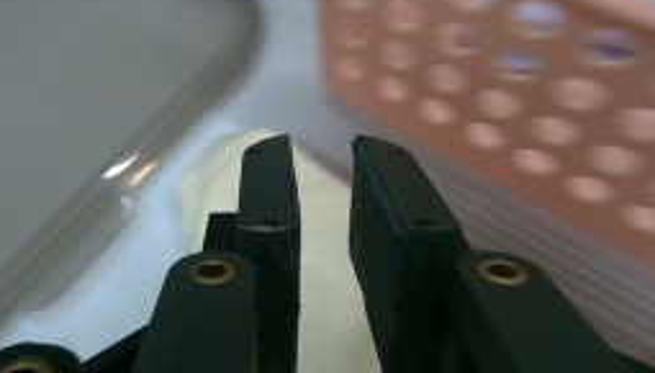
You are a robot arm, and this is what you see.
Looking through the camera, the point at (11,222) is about 167 mm away.
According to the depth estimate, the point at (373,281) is 90 mm from the camera.
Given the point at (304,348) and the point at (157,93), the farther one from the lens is the point at (157,93).
